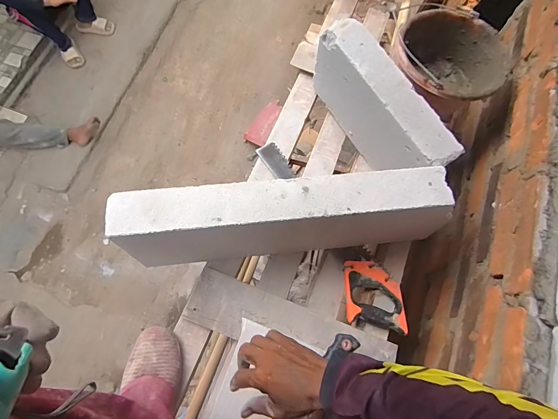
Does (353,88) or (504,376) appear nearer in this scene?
(504,376)

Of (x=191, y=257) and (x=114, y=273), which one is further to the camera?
(x=114, y=273)

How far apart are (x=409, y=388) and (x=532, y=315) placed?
0.311 metres

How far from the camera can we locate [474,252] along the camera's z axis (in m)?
0.730

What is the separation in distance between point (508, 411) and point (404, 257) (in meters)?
0.487

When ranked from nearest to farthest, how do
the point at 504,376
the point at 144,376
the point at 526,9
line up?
the point at 504,376 < the point at 144,376 < the point at 526,9

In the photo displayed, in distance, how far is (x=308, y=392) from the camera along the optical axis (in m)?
0.391

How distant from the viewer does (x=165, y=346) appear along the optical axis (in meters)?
0.611

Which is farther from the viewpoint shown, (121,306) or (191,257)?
(121,306)

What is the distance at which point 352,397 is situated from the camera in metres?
0.357

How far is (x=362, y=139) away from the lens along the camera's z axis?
0.799 metres

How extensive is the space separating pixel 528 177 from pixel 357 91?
36.2cm

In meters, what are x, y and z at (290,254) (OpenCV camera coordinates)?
(0.023, 0.095, 0.717)

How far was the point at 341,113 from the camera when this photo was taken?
2.699 feet

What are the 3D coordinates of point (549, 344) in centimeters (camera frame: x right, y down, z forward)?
(38.6, 19.3, 47.8)

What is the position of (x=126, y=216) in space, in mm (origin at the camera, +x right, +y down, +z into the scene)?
(-236, 11, 524)

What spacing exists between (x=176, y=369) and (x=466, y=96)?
0.776 meters

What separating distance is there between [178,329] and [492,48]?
3.030 ft

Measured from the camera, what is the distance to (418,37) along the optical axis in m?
0.810

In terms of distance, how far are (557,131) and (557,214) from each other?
0.172 meters

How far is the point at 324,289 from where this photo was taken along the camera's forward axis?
705mm

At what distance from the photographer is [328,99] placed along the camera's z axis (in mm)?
842

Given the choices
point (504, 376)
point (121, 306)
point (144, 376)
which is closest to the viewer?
point (504, 376)
